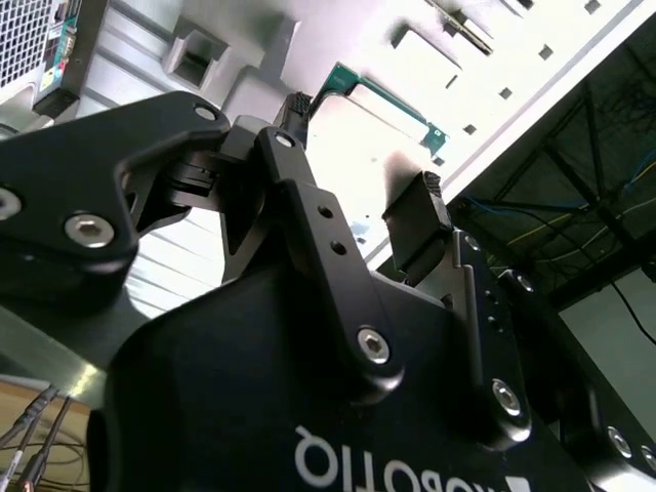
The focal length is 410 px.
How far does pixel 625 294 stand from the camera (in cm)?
114.9

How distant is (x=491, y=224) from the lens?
147.3 centimetres

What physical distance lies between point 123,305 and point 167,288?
0.452 meters

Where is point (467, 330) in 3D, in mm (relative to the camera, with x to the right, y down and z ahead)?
(31, 19, 90)

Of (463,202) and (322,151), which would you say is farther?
(463,202)

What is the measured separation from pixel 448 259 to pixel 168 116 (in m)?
0.085

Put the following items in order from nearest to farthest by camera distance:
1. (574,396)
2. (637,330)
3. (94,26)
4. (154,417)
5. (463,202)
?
(154,417) → (574,396) → (94,26) → (637,330) → (463,202)

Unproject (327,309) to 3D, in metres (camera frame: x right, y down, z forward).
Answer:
(0.000, 0.011, 0.071)

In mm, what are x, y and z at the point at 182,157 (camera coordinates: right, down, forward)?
(-36, -22, 102)

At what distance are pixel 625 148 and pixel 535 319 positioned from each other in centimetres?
151.7

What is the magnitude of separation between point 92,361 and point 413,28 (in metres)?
0.317

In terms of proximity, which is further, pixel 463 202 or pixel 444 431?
pixel 463 202

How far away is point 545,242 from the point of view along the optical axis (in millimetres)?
1536

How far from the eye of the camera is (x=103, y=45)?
1.002ft

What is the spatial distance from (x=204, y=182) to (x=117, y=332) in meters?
0.054

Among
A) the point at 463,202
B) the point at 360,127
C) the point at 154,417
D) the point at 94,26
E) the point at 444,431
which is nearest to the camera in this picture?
the point at 154,417

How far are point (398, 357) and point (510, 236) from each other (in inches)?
62.66

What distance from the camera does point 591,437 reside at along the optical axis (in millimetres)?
90

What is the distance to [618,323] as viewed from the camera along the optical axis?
1.157 meters

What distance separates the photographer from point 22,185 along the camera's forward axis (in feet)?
0.204

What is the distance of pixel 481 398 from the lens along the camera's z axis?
0.075 metres

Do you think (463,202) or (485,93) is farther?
(463,202)

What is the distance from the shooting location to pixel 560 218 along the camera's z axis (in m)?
1.457
